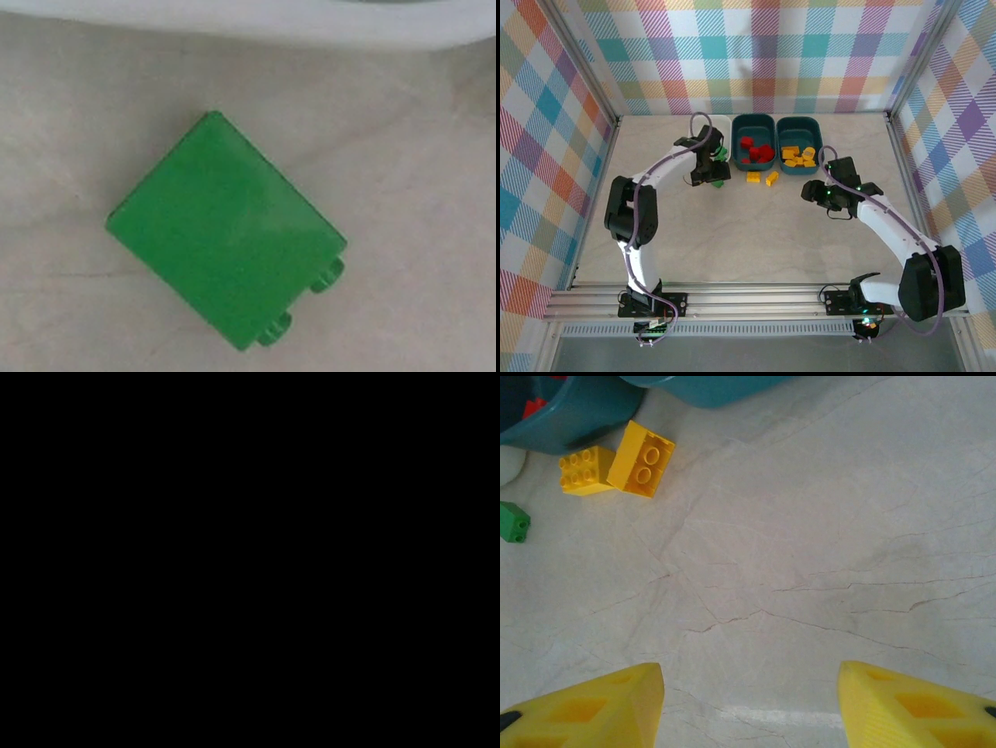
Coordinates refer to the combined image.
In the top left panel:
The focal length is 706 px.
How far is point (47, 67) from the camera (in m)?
0.143
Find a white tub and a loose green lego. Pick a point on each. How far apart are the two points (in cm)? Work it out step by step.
White tub: at (215, 8), depth ~ 8.2 cm
Loose green lego: at (226, 227), depth ~ 13.9 cm
Difference in the image plane ~ 2.2 cm
Depth difference = 13.9 - 8.2 = 5.7 cm
Distance = sqrt(difference in the image plane**2 + depth difference**2) = sqrt(2.2**2 + 5.7**2) = 6.1 cm
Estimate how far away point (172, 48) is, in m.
0.145
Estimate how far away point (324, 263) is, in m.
0.143
